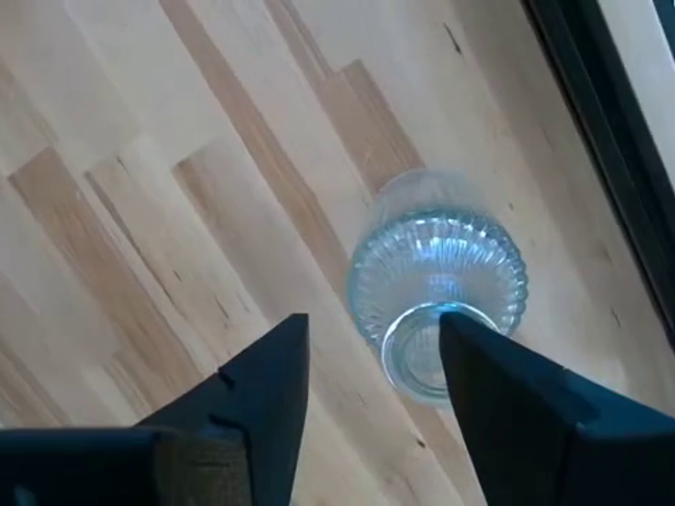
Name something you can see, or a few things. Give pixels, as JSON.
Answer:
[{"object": "clear vase", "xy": [436, 287]}]

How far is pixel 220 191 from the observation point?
23.9 cm

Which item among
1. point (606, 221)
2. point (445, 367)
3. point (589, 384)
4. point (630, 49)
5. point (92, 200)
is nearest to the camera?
point (589, 384)

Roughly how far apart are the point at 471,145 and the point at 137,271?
195 millimetres

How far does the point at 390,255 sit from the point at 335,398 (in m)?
0.168

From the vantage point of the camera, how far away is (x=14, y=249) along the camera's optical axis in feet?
0.886

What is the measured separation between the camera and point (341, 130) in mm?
220

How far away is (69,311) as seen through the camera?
278 millimetres

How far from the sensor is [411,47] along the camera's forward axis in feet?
0.666

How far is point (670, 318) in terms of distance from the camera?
217 millimetres

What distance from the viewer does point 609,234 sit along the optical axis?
216 mm

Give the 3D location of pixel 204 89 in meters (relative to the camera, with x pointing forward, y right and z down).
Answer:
(0.223, -0.065, -0.080)

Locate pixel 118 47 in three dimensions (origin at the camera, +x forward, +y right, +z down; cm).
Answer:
(22.2, -10.7, -10.1)

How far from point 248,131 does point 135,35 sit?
70mm

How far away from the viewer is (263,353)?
81mm

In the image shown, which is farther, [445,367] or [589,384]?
[445,367]

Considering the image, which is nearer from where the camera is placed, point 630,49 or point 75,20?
point 630,49

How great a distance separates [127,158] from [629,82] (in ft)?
0.778
